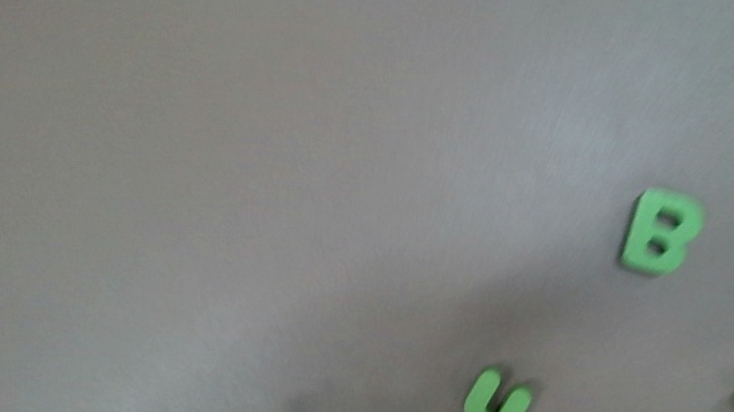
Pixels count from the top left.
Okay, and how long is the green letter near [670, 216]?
0.028 m
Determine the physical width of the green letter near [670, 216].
0.020 m
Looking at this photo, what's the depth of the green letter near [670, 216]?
0.173 m
